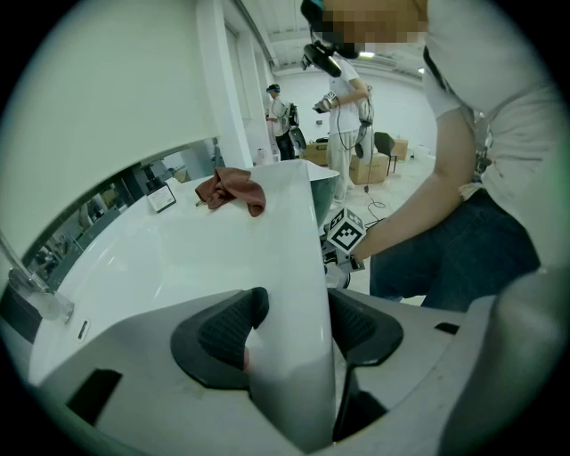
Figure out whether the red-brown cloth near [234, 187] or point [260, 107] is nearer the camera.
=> The red-brown cloth near [234, 187]
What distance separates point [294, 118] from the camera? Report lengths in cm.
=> 207.3 cm
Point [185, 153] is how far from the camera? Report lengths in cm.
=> 105.7 cm
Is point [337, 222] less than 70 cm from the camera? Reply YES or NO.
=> YES
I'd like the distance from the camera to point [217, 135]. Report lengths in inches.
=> 37.4 in
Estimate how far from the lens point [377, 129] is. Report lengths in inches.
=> 109.3 in
